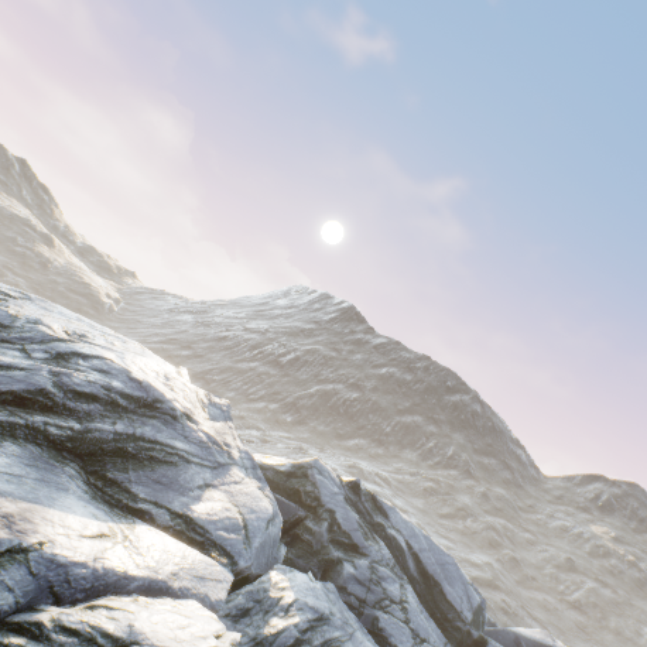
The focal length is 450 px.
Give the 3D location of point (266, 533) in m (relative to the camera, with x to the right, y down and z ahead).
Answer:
(-2.04, 7.59, 16.24)

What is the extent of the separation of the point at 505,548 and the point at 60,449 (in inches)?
2655

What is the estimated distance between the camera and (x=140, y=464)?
49.2 ft

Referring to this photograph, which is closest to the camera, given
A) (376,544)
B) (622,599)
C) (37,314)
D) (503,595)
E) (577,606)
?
(37,314)

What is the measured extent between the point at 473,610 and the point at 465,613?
1.04 m

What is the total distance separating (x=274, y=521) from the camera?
1750 centimetres

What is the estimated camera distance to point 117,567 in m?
10.1

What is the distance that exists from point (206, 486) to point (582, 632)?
58643 millimetres

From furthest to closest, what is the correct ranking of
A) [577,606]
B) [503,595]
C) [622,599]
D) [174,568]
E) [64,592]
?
1. [622,599]
2. [577,606]
3. [503,595]
4. [174,568]
5. [64,592]

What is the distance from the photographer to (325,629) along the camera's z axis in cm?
1508

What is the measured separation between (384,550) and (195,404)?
39.0 feet

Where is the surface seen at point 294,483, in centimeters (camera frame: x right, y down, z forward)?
(-153, 867, 2415)

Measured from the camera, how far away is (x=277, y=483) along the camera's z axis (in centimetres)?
2452

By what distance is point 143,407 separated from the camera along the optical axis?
54.3 ft

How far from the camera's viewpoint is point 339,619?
52.6 feet

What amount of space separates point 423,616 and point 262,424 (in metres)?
60.9

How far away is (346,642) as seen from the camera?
15.3 meters

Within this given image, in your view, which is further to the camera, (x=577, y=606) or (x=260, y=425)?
(x=260, y=425)

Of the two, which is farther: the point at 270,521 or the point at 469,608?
the point at 469,608

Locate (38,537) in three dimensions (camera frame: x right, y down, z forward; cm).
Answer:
(-585, 444, 941)

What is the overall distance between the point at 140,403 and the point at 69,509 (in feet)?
18.7

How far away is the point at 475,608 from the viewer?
23.4 metres

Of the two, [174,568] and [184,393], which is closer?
[174,568]
